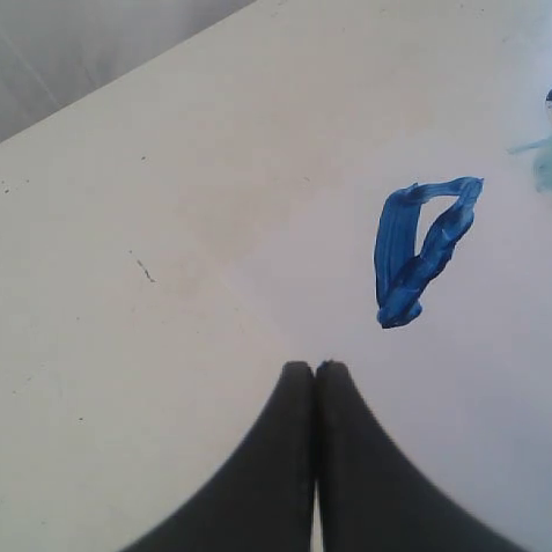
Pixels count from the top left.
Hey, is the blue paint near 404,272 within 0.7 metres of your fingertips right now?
Yes.
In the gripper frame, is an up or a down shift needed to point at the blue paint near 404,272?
Down.
